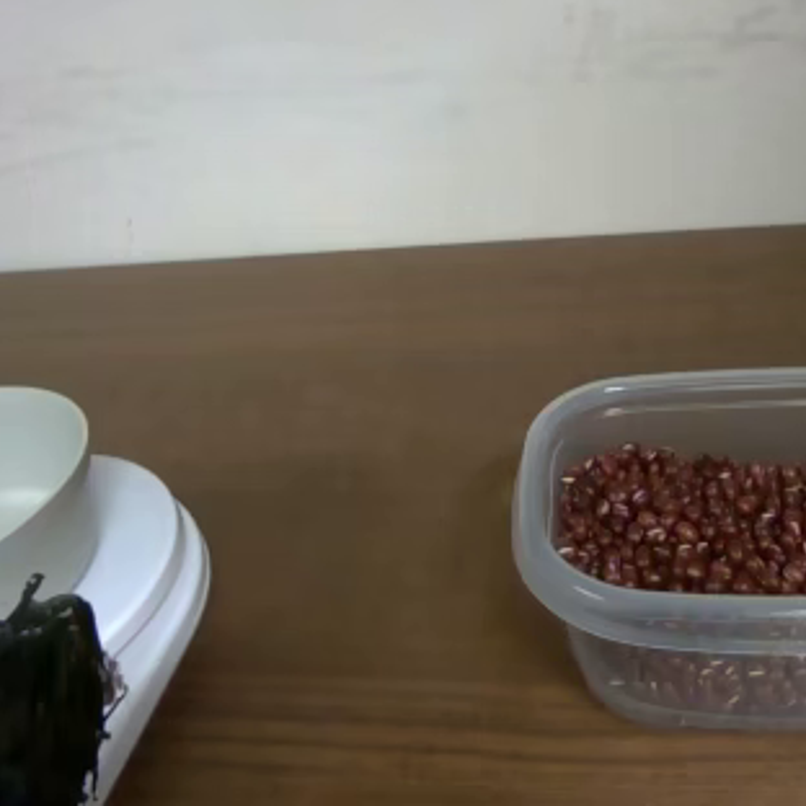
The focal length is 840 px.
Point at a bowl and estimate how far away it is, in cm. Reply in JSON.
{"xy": [703, 662], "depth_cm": 23.8}
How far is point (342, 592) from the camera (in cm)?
33.5
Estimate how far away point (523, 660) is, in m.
0.299
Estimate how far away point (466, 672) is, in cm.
29.6
